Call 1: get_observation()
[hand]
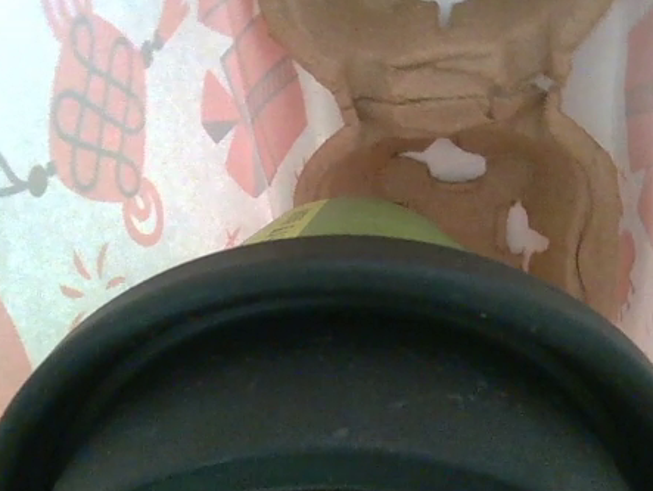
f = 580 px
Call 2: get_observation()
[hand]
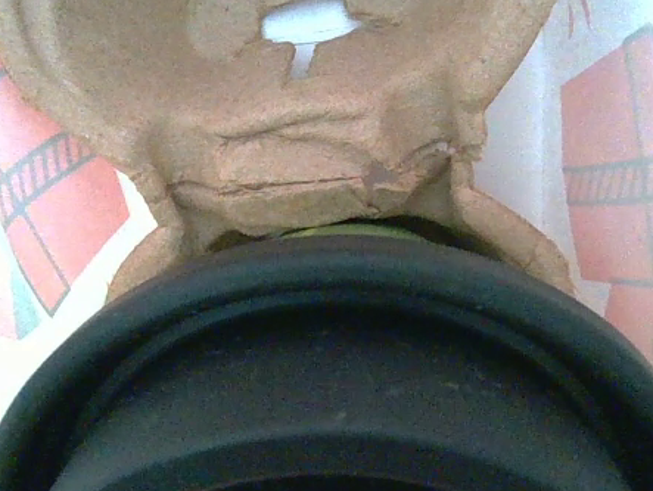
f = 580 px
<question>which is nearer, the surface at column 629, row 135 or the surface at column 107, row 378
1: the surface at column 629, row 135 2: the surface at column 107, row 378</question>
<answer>2</answer>
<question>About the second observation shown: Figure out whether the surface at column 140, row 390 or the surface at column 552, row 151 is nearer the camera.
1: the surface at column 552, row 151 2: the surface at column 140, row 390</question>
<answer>2</answer>
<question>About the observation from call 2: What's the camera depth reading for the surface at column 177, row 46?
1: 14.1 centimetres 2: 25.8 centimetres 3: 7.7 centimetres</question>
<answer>1</answer>
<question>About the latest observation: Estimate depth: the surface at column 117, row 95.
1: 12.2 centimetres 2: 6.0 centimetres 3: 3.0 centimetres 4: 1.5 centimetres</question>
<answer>1</answer>
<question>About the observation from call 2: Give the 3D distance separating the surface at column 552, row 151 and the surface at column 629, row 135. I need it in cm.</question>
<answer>1.9 centimetres.</answer>
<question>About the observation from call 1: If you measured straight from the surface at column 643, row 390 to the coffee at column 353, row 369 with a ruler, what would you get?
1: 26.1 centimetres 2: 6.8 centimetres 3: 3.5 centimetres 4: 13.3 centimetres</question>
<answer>3</answer>
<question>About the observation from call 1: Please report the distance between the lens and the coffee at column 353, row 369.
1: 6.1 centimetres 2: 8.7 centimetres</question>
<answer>1</answer>
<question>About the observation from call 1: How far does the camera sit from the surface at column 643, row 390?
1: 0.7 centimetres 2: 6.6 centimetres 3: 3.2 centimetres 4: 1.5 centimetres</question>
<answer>2</answer>
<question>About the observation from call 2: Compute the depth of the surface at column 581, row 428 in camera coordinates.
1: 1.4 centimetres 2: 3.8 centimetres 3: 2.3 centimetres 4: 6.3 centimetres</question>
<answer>4</answer>
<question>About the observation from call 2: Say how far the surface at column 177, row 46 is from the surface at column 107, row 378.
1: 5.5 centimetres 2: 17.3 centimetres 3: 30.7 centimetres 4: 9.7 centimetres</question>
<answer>4</answer>
